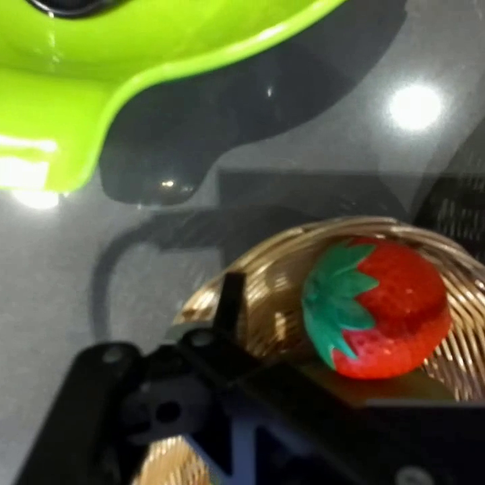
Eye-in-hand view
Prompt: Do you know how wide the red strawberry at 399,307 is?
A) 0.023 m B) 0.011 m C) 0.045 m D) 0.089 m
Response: C

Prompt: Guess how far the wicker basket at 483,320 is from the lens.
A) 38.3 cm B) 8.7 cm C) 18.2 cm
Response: C

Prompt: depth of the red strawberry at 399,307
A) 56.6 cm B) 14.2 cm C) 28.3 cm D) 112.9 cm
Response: B

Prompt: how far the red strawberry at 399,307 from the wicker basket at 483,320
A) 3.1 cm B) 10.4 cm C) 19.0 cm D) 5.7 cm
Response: D

